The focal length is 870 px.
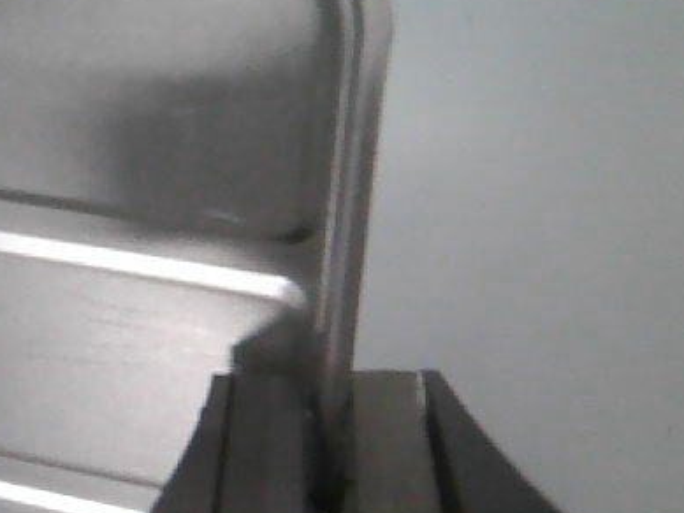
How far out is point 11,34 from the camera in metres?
0.12

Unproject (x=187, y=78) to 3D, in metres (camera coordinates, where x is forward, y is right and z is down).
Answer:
(0.116, -0.021, -0.024)

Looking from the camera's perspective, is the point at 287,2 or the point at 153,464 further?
the point at 153,464

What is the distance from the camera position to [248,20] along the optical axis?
0.11 m

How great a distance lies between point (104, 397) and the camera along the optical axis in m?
0.14

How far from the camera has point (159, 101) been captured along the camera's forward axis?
119 mm

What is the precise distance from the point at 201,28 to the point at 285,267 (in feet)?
0.12

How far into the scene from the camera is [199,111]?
11.7 centimetres

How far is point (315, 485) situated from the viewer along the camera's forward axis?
0.10m

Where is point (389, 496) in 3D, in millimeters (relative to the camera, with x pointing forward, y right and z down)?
(92, 5, 25)

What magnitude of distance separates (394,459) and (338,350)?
23mm

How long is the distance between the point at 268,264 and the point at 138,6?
4.0 cm

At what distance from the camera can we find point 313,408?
0.11 metres

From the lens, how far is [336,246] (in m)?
0.12

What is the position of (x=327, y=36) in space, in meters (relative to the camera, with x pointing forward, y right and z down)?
(0.110, -0.002, -0.029)

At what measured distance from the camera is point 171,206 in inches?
4.95

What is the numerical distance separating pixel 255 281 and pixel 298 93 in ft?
0.10
